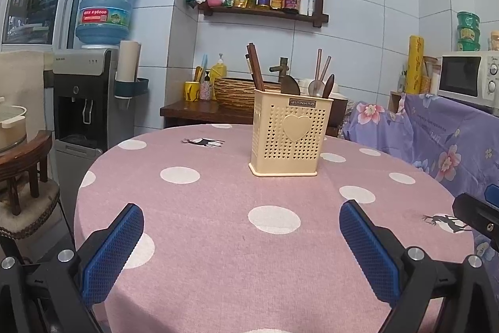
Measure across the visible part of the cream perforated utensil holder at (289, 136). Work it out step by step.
Real span ≈ 15.2 cm
Edge pixels: (284, 176), (293, 95)
Apparent span = √((293 - 284)² + (176 - 95)²) = 81 px
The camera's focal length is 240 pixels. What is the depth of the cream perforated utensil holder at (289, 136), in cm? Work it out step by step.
Distance = focal length · real span / apparent span = 240 · 15.2 / 81 = 45.0 cm
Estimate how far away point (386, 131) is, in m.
0.92
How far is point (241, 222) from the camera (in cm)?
29.9
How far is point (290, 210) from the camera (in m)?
0.34
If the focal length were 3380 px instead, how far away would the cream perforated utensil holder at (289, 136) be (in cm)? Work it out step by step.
Distance = focal length · real span / apparent span = 3380 · 15.2 / 81 = 634.3 cm
